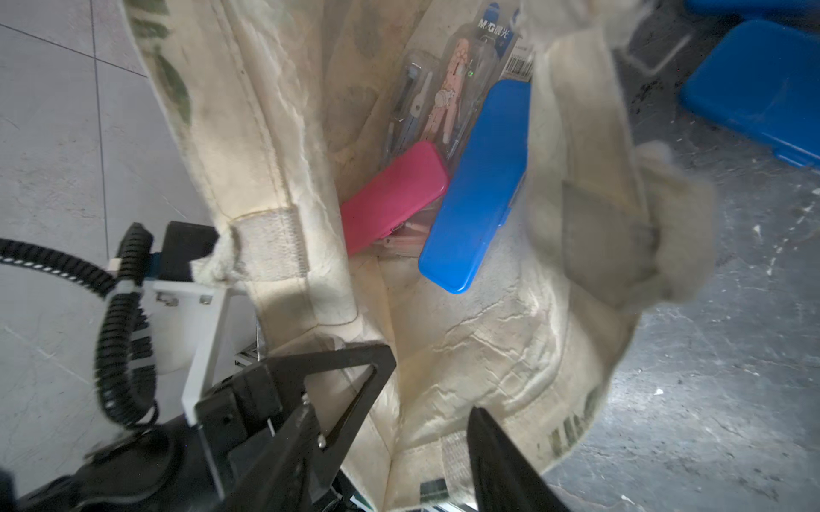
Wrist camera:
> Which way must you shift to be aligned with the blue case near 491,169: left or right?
right
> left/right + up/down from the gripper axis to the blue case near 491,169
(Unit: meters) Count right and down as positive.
0.069, -0.045
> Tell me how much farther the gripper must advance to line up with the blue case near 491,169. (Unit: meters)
0.161
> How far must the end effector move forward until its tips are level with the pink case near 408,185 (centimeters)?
20.4
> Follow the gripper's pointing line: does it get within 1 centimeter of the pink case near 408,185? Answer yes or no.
no
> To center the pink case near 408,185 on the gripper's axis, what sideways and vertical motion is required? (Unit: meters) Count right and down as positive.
0.007, -0.023
